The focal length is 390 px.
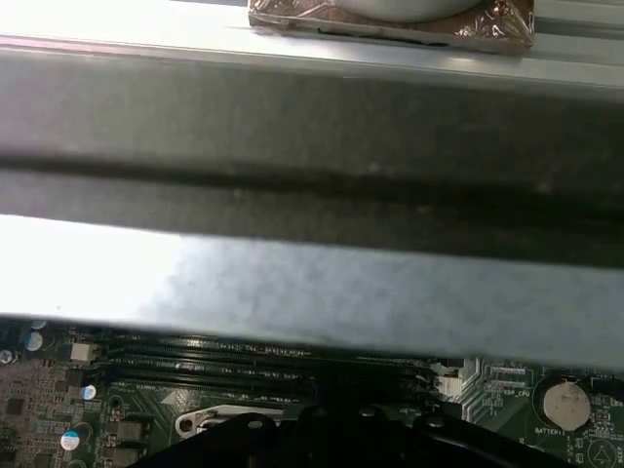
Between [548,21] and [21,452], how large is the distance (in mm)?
348

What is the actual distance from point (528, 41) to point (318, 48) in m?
0.117

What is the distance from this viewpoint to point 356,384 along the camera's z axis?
166mm

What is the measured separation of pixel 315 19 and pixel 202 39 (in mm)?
65

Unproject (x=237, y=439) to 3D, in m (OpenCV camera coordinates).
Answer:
(-0.018, 0.049, 0.094)

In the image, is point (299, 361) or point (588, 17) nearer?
point (299, 361)

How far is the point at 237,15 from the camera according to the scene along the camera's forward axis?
0.222 m

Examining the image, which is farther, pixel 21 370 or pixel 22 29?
pixel 22 29

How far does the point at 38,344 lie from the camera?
161 millimetres

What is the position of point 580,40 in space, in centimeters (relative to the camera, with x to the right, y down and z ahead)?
(15.8, -11.6, 22.4)

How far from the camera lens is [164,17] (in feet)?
0.728

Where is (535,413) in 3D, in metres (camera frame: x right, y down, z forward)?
(0.098, 0.076, 0.166)

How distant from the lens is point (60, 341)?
0.169 meters

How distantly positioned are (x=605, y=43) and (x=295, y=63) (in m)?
0.182

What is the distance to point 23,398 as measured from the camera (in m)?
0.165

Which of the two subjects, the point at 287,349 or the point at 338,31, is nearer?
the point at 287,349

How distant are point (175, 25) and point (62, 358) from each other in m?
0.186

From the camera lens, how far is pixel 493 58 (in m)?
0.219

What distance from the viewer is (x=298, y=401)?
0.543 feet

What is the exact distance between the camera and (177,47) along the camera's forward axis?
218 millimetres
